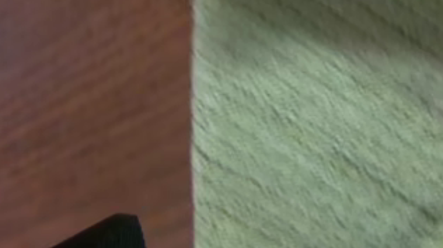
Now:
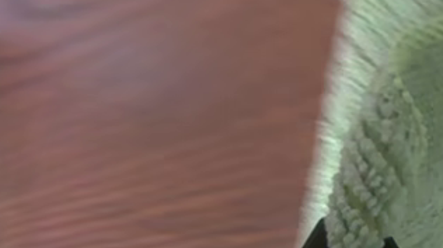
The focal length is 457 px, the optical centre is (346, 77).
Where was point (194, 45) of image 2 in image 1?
out of view
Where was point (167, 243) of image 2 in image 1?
[50, 154]
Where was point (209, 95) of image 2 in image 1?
out of view
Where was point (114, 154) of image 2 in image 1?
out of view
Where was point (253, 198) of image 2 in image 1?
[130, 82]
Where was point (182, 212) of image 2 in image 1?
[59, 119]
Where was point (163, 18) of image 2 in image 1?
out of view
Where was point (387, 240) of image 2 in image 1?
on the gripper
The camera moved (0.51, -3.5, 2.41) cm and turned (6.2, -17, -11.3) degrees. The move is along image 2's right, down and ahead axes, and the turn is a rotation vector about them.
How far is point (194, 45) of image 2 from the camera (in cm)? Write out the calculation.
Match in image 1: out of view, so can't triangulate
Depth: about 19.2 cm
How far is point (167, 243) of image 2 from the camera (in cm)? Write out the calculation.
Match in image 1: (50, 154)
Lens distortion: too large to triangulate
Depth: about 19.2 cm
